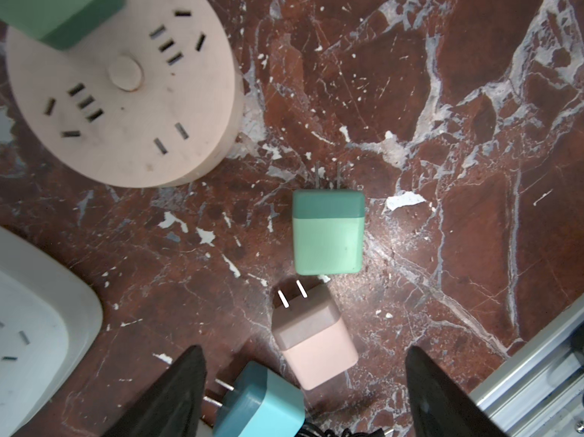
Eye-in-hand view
(1) With x increasing rightward, is the step dx from the image centre to the round pink power strip positive?
Solution: No
(2) Were the round pink power strip swapped with the pink plug near (314, 338), would the round pink power strip move toward the left side of the frame?
Solution: No
